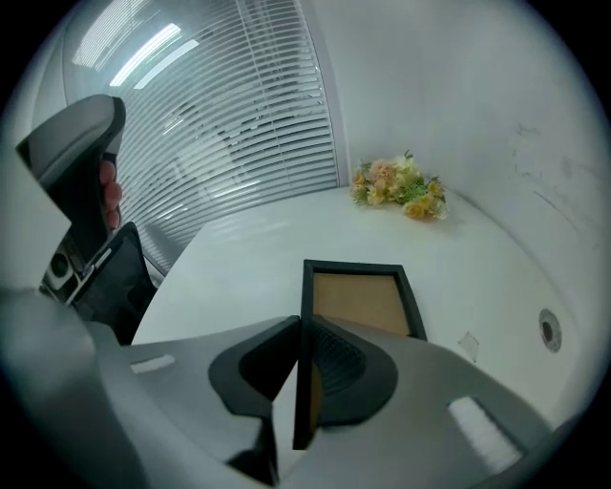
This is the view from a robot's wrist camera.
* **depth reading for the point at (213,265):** 0.277 metres
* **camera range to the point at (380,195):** 0.287 metres
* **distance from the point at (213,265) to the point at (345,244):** 0.271 metres
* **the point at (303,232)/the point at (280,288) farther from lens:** the point at (303,232)
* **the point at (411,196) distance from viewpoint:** 0.235 metres
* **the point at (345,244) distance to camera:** 0.238 metres
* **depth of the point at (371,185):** 0.296 metres
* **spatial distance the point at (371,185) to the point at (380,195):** 0.030 metres
